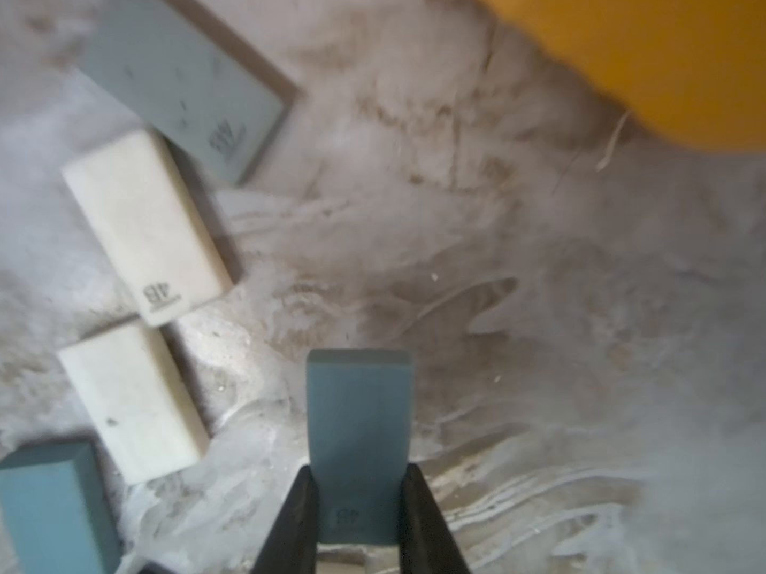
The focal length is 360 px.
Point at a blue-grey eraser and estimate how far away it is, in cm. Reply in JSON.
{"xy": [358, 381], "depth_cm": 8.0}
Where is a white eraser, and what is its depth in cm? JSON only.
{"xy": [126, 183], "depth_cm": 9.1}
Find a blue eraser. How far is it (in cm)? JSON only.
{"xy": [47, 484], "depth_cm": 10.7}
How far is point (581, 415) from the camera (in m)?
0.125
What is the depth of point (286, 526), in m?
0.072
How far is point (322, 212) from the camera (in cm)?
10.5
